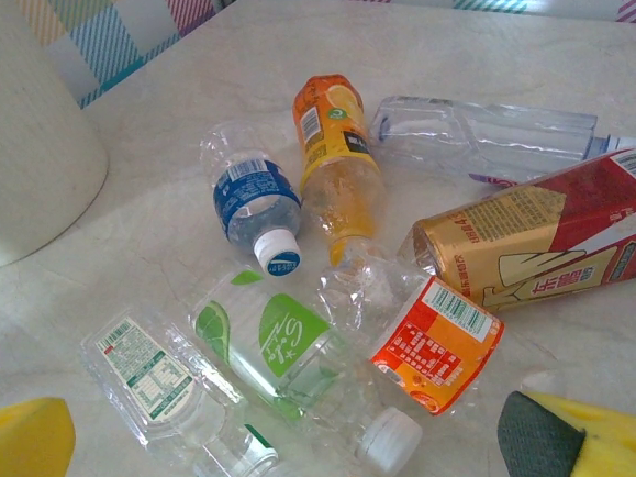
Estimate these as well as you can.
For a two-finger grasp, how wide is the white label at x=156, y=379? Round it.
I'd estimate 1 in.

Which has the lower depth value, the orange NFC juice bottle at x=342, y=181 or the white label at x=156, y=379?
The white label sits closer.

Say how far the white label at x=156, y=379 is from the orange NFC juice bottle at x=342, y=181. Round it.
Best guess: 7 in.

